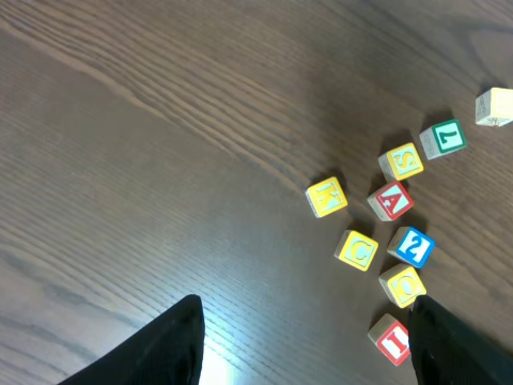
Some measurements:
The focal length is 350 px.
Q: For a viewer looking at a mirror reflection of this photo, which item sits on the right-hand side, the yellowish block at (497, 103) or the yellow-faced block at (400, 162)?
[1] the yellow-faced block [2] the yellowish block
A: 1
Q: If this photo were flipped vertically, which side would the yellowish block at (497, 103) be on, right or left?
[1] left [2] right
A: 2
